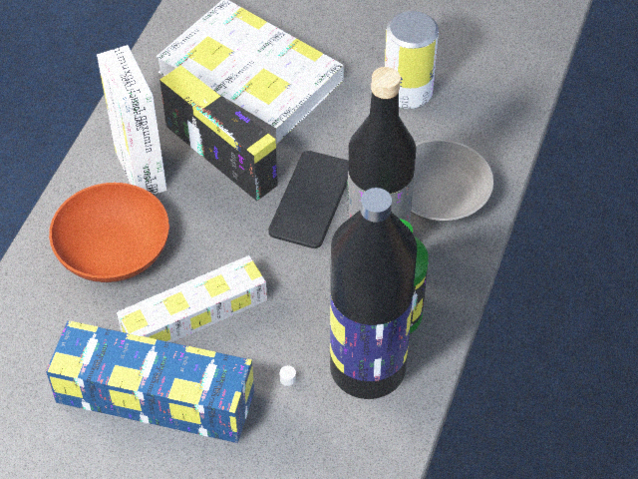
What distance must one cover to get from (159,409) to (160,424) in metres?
0.035

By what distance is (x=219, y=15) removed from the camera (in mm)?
1863

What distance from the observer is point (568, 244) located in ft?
8.319

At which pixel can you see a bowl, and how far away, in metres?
(109,232), 1.678 metres

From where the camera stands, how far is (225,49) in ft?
5.987

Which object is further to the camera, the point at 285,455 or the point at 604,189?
the point at 604,189

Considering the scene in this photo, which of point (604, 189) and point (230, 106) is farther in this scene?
point (604, 189)

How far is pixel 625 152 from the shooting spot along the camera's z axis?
2.669 meters

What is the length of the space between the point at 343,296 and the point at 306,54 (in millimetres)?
524

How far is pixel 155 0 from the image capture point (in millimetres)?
2926

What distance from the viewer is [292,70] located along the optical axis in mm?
1801

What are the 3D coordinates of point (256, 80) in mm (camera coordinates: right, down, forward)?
(-82, -210, 1791)

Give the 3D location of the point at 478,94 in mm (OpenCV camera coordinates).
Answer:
(213, -195, 1818)

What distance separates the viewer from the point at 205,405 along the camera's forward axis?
145.6 cm

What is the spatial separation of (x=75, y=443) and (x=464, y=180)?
0.587 meters

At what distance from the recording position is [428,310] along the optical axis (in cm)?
161.2

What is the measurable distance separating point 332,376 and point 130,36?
1489 millimetres

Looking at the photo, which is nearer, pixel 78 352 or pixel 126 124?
pixel 78 352
